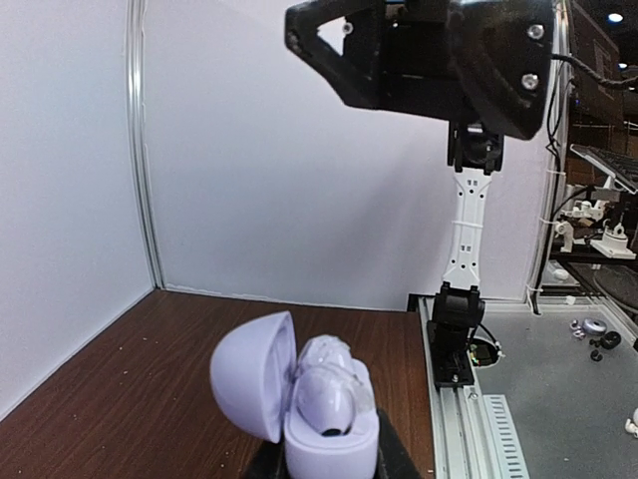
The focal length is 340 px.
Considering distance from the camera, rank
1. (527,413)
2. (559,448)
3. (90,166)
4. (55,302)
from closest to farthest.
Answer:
(559,448), (527,413), (55,302), (90,166)

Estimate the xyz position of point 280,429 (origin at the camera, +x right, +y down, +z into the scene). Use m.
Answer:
(-0.010, 0.039, 0.065)

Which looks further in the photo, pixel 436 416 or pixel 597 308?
pixel 597 308

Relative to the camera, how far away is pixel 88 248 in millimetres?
637

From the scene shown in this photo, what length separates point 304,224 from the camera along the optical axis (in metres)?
0.78

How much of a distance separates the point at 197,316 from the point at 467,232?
0.59m

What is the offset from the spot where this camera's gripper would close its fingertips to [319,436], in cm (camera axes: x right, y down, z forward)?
(-0.3, -1.7, -3.4)

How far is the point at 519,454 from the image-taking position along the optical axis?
35.3 centimetres

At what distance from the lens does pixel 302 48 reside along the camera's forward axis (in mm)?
95

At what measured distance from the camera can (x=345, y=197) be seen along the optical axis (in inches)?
29.08

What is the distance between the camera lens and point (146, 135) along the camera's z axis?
76.6cm

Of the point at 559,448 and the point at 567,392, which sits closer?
the point at 559,448

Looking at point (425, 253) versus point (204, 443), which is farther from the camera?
point (425, 253)

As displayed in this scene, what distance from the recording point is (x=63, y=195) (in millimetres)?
553

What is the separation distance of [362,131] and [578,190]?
53.0cm

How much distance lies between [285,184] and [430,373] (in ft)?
1.65

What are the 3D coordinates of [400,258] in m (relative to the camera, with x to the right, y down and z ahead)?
(0.167, 0.020, 0.764)

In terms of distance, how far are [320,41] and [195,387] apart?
21.86 inches

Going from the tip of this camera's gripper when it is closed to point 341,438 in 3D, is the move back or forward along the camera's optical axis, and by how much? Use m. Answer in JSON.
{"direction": "back", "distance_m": 0.035}

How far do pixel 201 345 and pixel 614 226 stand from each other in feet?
4.67

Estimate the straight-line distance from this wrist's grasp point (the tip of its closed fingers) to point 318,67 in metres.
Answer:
0.12

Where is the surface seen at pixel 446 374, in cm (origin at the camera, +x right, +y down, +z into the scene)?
(20.1, 21.1, 52.1)

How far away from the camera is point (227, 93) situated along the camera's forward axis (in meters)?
0.70

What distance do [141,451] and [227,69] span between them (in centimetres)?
77.4

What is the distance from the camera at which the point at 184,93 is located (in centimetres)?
71.5

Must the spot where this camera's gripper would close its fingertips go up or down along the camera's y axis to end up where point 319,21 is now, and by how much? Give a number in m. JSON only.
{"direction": "up", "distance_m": 0.131}

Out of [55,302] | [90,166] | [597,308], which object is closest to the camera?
[55,302]
